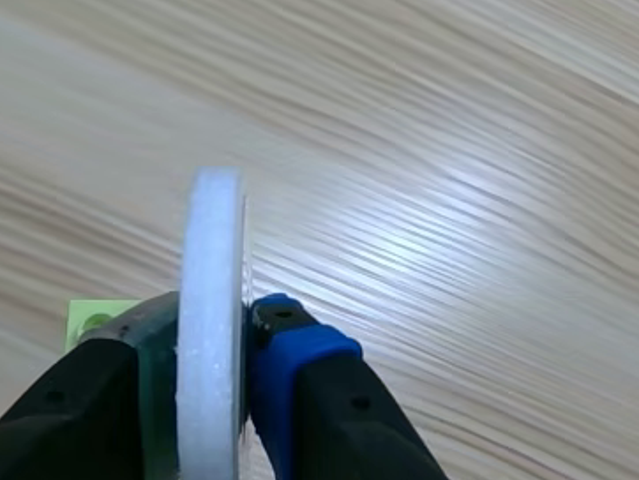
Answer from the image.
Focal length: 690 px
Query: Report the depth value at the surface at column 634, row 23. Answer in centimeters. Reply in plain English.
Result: The z-distance from the camera to the surface at column 634, row 23 is 29.5 cm.
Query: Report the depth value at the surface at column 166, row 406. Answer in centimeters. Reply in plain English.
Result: The z-distance from the camera to the surface at column 166, row 406 is 11.0 cm.
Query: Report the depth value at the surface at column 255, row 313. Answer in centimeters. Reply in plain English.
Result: The z-distance from the camera to the surface at column 255, row 313 is 11.8 cm.
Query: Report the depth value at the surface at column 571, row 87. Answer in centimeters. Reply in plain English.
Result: The z-distance from the camera to the surface at column 571, row 87 is 27.5 cm.
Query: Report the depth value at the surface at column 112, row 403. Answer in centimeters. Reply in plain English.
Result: The z-distance from the camera to the surface at column 112, row 403 is 9.3 cm.
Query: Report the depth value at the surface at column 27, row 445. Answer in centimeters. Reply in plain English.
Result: The z-distance from the camera to the surface at column 27, row 445 is 7.4 cm.
